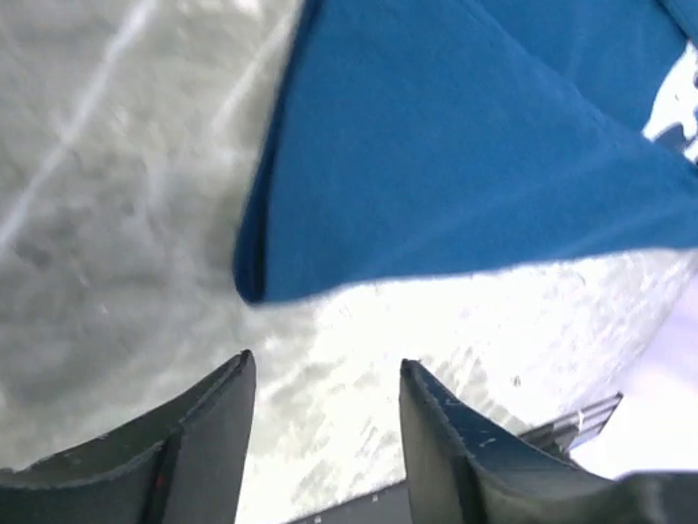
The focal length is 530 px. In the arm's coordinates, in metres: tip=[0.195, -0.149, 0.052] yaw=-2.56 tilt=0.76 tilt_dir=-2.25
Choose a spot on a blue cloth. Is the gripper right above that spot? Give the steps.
Blue cloth: pixel (458, 124)
Spot straight below the gripper: (248, 302)
Gap right in the image ≈ 0.095 m
Gap up in the image ≈ 0.038 m
Image right, in the arm's axes = (cos(yaw), sin(yaw)) = (cos(-2.56), sin(-2.56)) = (-0.836, -0.549)
Image up, in the arm's axes = (-sin(yaw), cos(yaw)) = (0.549, -0.836)
Move = gap right · image right + gap up · image up = 0.095 · (-0.836, -0.549) + 0.038 · (0.549, -0.836) = (-0.059, -0.084) m
New position = tip + move = (0.195, -0.149) + (-0.059, -0.084) = (0.136, -0.233) m
Distance to move = √((-0.059)² + (-0.084)²) = 0.103 m
Lined up (within 0.02 m)? 0.103 ≥ 0.02, so no
